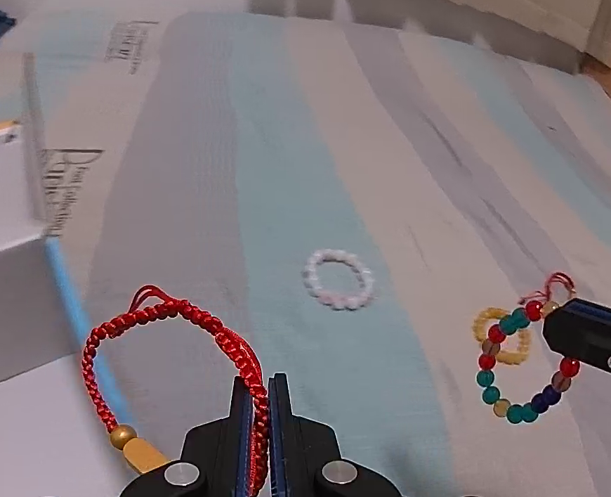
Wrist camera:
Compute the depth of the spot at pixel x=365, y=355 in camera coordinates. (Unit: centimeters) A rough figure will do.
approx. 35 cm
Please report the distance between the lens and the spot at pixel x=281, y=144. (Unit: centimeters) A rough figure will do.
approx. 61 cm
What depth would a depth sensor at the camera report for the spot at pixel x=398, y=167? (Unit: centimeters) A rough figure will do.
approx. 61 cm
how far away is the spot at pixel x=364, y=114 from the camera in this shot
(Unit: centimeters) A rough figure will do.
approx. 74 cm
